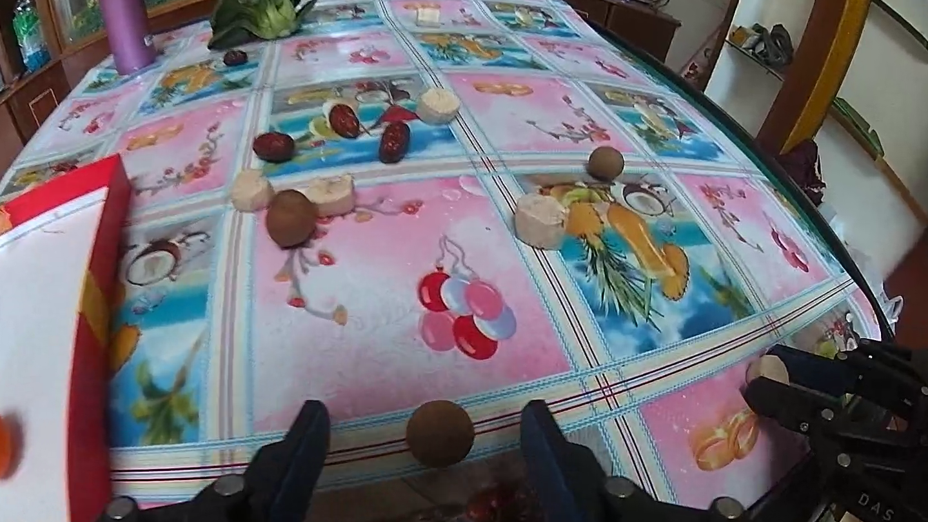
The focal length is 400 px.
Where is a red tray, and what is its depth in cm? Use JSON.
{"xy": [98, 284], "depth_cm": 13.7}
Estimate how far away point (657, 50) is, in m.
1.213
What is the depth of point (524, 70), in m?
0.329
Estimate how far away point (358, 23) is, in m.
0.401
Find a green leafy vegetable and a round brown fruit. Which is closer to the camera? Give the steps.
Green leafy vegetable: at (262, 10), depth ≈ 32.8 cm
Round brown fruit: at (440, 433), depth ≈ 11.5 cm
Compare the depths: 11.5 < 32.8
Closer: round brown fruit
